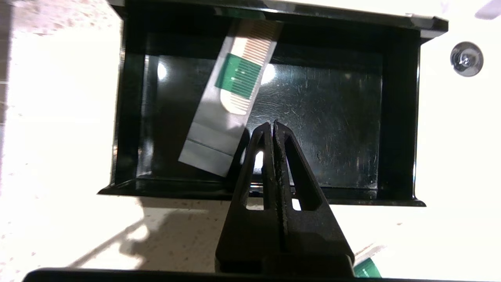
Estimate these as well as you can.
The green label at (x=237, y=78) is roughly 2.9cm across.
